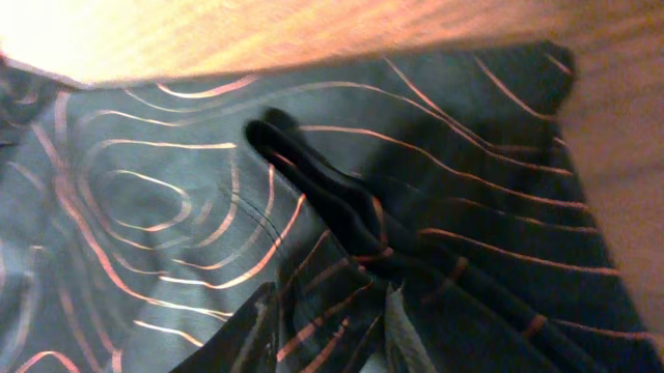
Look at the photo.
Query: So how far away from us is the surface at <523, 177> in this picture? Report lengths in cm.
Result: Maybe 9.4cm.
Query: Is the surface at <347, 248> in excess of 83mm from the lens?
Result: yep
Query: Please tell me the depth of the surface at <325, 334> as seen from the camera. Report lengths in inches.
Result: It's 4.4in away.
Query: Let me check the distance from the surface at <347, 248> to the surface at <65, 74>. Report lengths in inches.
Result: Somewhere around 7.0in.
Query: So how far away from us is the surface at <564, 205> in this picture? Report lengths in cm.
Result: Roughly 8.9cm.
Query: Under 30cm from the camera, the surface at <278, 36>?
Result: yep
